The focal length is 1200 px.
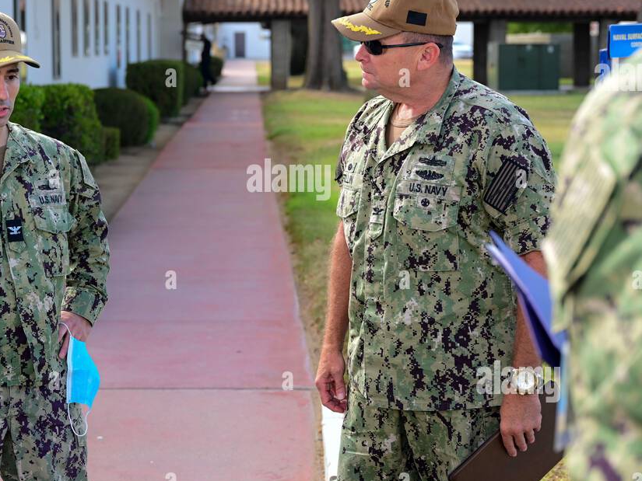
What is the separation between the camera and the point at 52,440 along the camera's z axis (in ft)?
11.8

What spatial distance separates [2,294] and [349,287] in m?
1.06

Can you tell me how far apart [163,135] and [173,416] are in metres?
18.6

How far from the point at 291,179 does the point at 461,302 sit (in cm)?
1291

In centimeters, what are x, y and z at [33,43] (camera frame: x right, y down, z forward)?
(-407, -278, 1678)

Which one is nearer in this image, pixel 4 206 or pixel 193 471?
pixel 4 206

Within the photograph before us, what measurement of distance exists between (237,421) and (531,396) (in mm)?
3286

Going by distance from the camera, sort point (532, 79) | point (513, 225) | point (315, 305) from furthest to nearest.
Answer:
point (532, 79) → point (315, 305) → point (513, 225)

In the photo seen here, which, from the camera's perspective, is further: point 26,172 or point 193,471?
point 193,471

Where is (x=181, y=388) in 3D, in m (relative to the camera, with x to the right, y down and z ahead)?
(-0.82, 0.87, 7.03)

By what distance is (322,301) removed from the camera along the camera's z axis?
8.94 meters

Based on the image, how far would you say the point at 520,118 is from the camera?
344 cm

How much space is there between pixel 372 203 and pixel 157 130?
2210 cm

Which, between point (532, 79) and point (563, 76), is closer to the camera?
point (532, 79)

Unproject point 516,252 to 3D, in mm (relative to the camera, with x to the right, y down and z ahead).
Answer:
(543, 32, 3351)

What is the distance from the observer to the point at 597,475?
4.56ft

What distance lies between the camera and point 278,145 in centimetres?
2133

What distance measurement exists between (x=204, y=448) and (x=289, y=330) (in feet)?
8.55

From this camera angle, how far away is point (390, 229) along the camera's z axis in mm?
3499

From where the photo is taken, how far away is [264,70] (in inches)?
2513

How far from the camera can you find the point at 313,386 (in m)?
7.23

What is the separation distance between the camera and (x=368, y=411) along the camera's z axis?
3.60 m

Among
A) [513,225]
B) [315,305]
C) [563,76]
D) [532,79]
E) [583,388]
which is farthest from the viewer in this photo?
[563,76]
